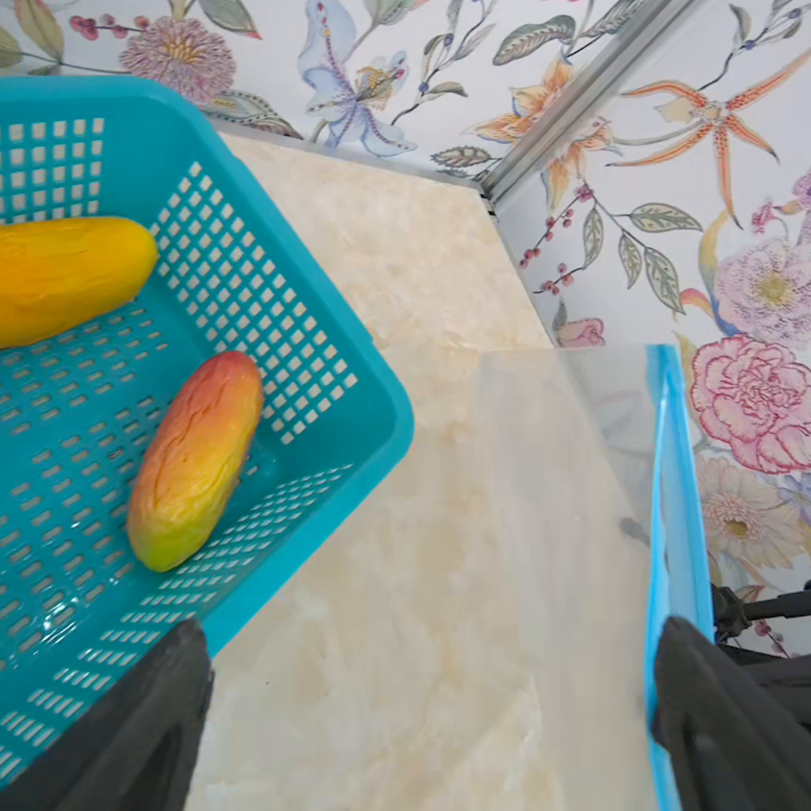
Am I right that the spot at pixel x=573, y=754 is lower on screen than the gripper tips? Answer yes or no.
yes
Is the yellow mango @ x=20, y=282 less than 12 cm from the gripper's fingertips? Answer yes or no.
no
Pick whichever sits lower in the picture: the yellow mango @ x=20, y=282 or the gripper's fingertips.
the gripper's fingertips
